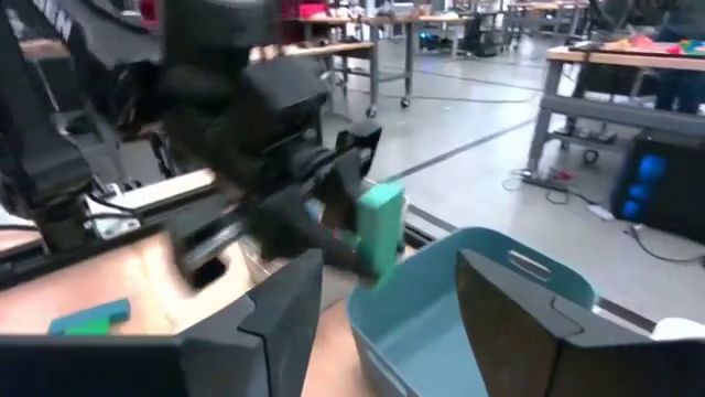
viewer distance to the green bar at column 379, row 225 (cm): 20.0
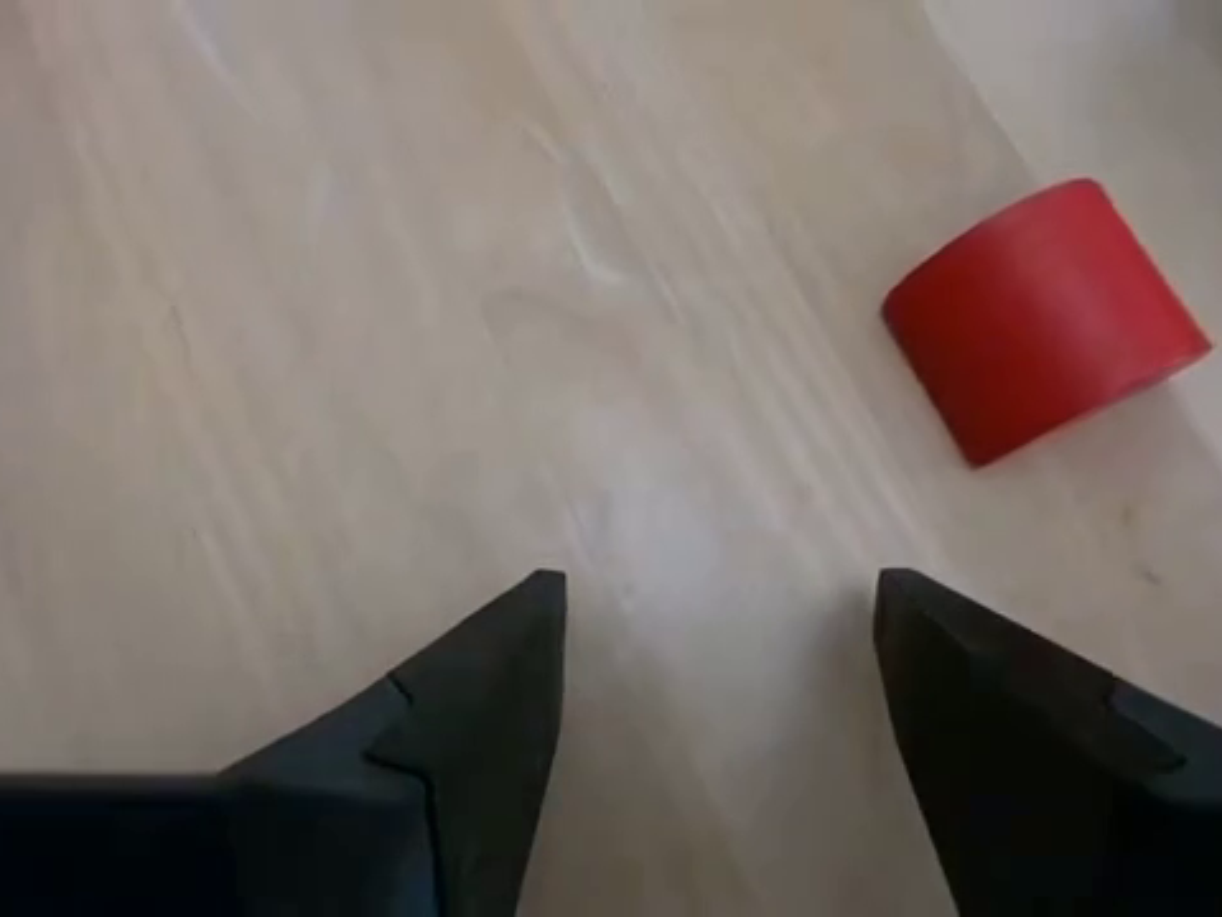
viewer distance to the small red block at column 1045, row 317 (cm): 10.0
